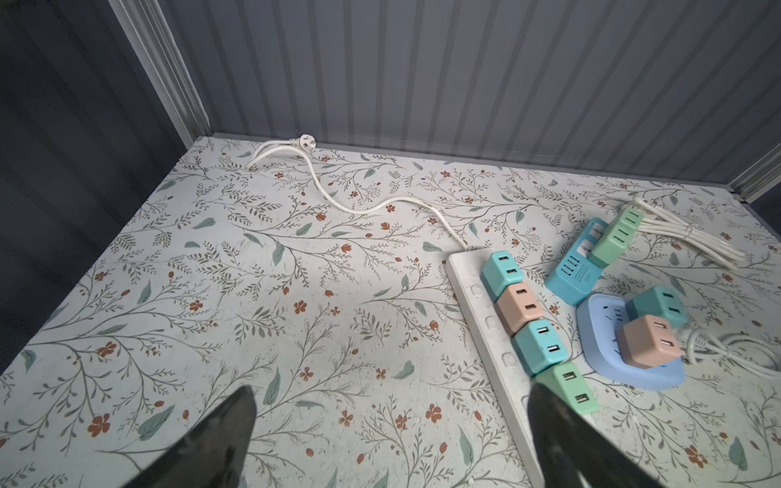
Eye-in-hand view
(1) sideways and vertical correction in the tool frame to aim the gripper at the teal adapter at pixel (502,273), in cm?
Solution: 13.4 centimeters right, then 8.5 centimeters down.
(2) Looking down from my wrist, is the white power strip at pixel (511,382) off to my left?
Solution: No.
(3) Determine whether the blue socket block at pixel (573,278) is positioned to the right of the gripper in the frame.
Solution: Yes.
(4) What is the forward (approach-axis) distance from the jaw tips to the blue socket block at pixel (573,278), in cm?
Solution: About 25.5 centimeters.
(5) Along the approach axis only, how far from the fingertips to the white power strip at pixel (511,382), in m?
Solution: About 0.137 meters.
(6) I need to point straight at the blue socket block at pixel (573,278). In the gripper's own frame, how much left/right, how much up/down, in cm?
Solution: 25.7 centimeters right, then 12.3 centimeters down.
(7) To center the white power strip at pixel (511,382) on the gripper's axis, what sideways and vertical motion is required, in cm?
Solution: 13.1 centimeters right, then 16.7 centimeters down.
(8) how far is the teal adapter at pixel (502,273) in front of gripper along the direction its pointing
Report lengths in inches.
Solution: About 8.2 inches.
